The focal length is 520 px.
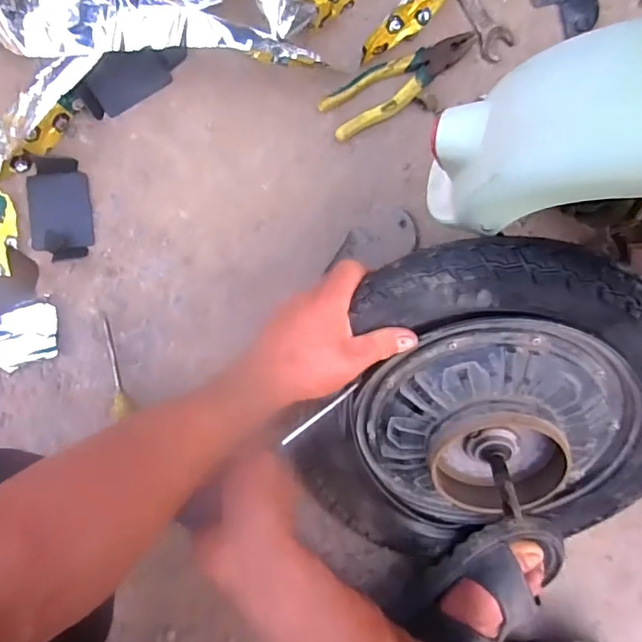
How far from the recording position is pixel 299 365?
1.363ft

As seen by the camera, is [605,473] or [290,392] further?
[605,473]

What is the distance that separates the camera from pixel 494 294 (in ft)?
1.369

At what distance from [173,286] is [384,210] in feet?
0.826

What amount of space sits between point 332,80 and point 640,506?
652mm

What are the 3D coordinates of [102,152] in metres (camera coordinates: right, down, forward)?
(-0.231, -0.178, 0.531)

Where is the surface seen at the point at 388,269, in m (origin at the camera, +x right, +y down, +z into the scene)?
(0.056, -0.044, 0.433)

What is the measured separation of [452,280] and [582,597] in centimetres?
51.3

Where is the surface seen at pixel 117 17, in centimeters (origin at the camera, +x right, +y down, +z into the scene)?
(-18.7, -28.0, 45.8)

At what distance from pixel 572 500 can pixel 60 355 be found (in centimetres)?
55.2

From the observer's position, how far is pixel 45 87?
474 millimetres

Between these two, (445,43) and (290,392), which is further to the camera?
(445,43)

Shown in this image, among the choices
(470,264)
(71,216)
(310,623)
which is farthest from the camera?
(71,216)

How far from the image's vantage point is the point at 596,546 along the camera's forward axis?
2.236 feet

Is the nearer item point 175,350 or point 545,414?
point 545,414

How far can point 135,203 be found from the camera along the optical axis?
0.544 metres

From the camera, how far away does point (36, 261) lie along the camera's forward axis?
522 mm

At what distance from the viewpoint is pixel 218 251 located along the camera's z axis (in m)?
0.560

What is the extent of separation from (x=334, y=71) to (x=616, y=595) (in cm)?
73.2

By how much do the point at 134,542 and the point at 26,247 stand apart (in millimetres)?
346

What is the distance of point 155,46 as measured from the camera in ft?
1.533

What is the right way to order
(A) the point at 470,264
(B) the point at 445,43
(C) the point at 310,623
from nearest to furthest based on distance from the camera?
(C) the point at 310,623
(A) the point at 470,264
(B) the point at 445,43

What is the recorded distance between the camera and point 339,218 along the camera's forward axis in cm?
57.7
